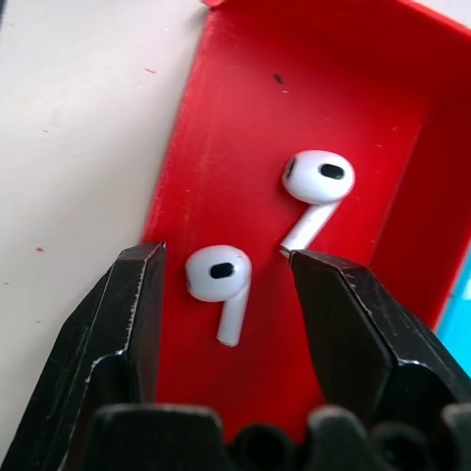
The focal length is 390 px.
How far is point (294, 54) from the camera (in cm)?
10.1
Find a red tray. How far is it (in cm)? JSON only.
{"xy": [385, 128], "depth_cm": 11.0}
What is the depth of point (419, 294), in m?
0.10
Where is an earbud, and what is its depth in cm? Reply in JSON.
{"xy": [221, 278], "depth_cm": 9.7}
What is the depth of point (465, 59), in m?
0.09
